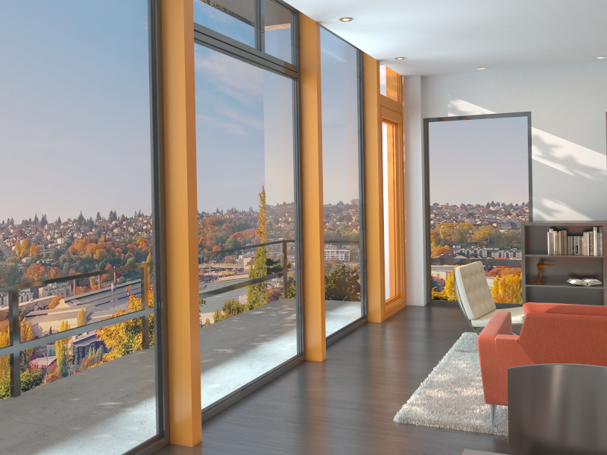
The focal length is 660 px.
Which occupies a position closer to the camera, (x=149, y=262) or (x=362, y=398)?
(x=149, y=262)

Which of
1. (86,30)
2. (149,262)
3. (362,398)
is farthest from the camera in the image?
(362,398)

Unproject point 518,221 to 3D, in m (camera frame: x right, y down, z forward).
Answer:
(2.83, -0.08, 8.76)

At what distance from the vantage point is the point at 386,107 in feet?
27.0

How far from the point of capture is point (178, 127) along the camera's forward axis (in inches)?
160

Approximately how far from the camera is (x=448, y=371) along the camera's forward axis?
564cm

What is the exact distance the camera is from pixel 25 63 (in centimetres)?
311

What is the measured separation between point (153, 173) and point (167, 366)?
1.21 meters

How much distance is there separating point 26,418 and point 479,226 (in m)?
6.93

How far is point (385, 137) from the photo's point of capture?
8.55 m

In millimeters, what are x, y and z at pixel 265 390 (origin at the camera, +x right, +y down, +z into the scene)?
(-299, 1291, 5290)

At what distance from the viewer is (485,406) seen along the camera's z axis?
471 cm

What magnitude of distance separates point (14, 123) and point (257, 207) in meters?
2.54

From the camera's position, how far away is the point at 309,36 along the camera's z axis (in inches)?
238

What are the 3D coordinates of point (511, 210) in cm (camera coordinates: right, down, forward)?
(275, -23, 878)

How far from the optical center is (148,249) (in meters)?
4.01

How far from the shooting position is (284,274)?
5866 millimetres

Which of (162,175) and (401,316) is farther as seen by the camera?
(401,316)

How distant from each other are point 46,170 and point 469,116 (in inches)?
266

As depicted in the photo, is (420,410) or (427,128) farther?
(427,128)

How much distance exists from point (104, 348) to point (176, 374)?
0.64 meters

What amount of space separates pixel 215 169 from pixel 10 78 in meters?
1.88

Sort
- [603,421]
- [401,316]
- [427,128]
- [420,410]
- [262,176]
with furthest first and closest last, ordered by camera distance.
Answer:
[427,128]
[401,316]
[262,176]
[420,410]
[603,421]
